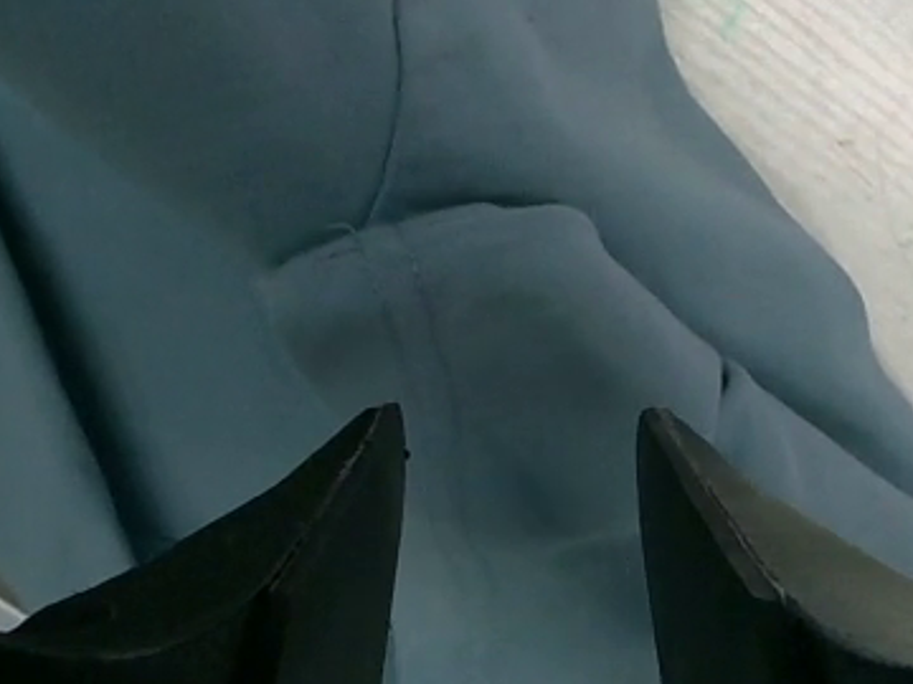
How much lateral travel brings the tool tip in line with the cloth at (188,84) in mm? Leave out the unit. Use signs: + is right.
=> -45
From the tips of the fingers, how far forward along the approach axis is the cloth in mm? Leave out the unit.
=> 29
